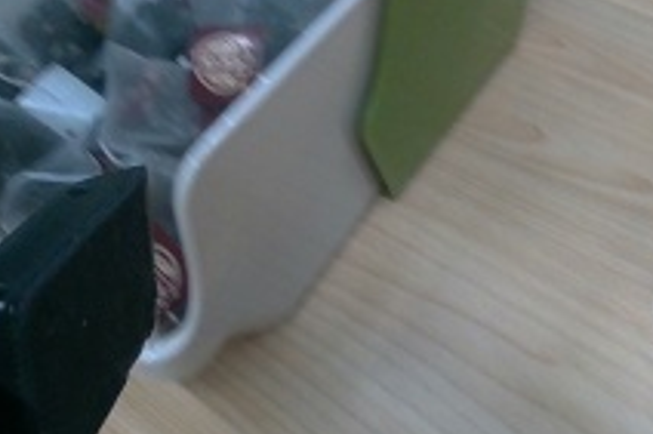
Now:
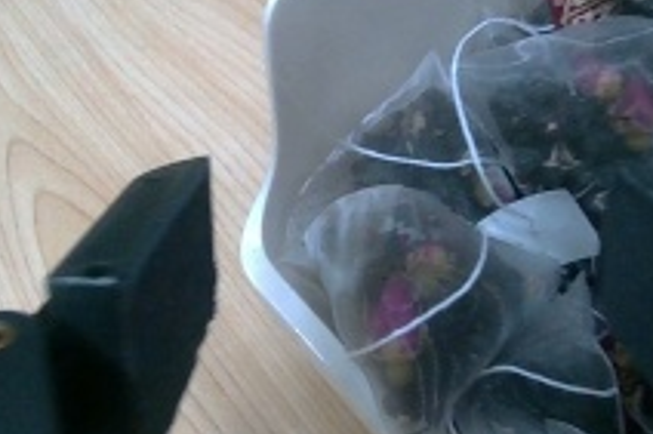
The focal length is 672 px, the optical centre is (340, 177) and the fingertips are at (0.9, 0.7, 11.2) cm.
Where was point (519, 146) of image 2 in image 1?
[36, 47]
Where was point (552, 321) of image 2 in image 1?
[61, 145]
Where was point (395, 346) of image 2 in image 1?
out of view
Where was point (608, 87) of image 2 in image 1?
out of view
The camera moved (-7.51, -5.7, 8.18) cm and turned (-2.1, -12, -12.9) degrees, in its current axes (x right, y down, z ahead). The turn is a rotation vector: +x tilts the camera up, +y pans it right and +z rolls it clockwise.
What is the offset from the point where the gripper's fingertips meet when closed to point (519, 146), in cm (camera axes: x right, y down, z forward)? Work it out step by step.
In image 1: (36, 47)
Lens distortion: small
With the camera's turn undone = (36, 47) rotated by (2.1, 12, 12.9) degrees = (226, -16)
Parallax in x = 226 - 519 = -293 px
Pixels from centre = 226 - 340 = -114 px
Depth = (focal length * move right - pixels from centre * move ahead) / parallax = (672 * (-7.51) - (-114) * 8.18) / (-293) = (-5046.72 - (-932.52)) / (-293) = -4114.2 / (-293) = 14.0 cm
Right of the camera = (x - centre x) * depth / focal length = (519 - 340) * 14.0 / 672 = 3.7 cm
Down from the camera = (y - centre y) * depth / focal length = (146 - 177) * 14.0 / 672 = -0.6 cm
From the fingertips = (right, down, depth) - fingertips = (3.7, -0.6, 14.0) - (0.9, 0.7, 11.2) = (2.8, -1.3, 2.8) cm
Is that point where the fingertips would close? no
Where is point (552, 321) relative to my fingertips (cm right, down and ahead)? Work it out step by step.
In image 1: (61, 145)
Lens distortion: small
With the camera's turn undone = (61, 145) rotated by (2.1, 12, 12.9) degrees = (229, 80)
Parallax in x = 229 - 552 = -323 px
Pixels from centre = 229 - 340 = -111 px
Depth = (focal length * move right - pixels from centre * move ahead) / parallax = (672 * (-7.51) - (-111) * 8.18) / (-323) = (-5046.72 - (-907.98)) / (-323) = -4138.74 / (-323) = 12.8 cm
Right of the camera = (x - centre x) * depth / focal length = (552 - 340) * 12.8 / 672 = 4.0 cm
Down from the camera = (y - centre y) * depth / focal length = (321 - 177) * 12.8 / 672 = 2.7 cm
From the fingertips = (right, down, depth) - fingertips = (4.0, 2.7, 12.8) - (0.9, 0.7, 11.2) = (3.1, 2.0, 1.6) cm
Is that point where the fingertips would close? no
